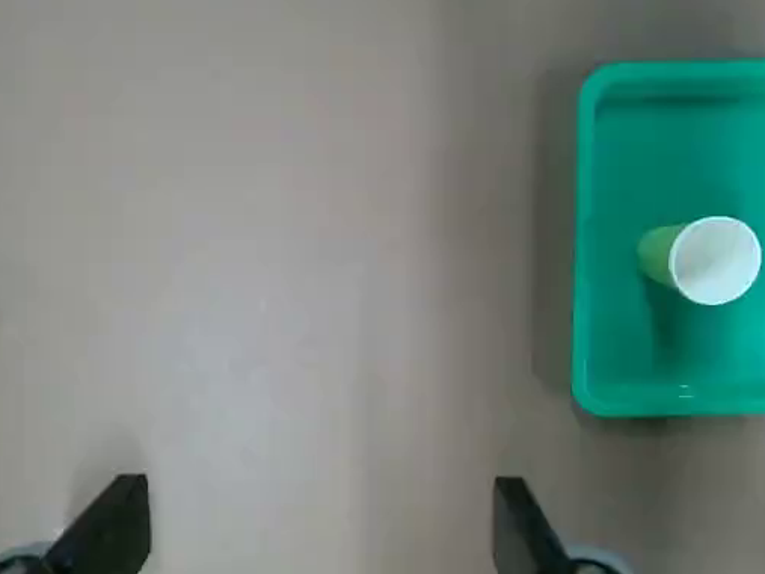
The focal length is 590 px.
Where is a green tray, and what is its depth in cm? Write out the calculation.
Location: (682, 142)
Edges: (703, 62), (703, 413)
Size in the image = 413 - 62 = 351 px
Physical size ≈ 33.0 cm
Distance = focal length * physical size / size in the image = 590 * 33.0 / 351 = 55.5 cm
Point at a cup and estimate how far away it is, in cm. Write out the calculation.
Location: (706, 257)
Edges: (693, 223), (710, 304)
Size in the image = sqrt((710 - 693)^2 + (304 - 223)^2) = 83 px
Physical size ≈ 6.9 cm
Distance = focal length * physical size / size in the image = 590 * 6.9 / 83 = 49.0 cm
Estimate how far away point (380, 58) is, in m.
0.557
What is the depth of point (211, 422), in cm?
60.6
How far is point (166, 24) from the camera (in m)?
0.556
